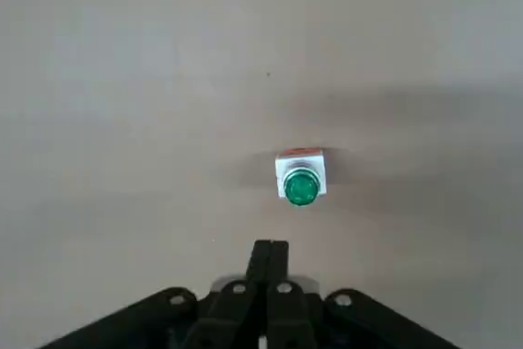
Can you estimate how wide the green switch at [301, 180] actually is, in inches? 0.9 inches or so.
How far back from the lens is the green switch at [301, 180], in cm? I'd say 23.8 centimeters.
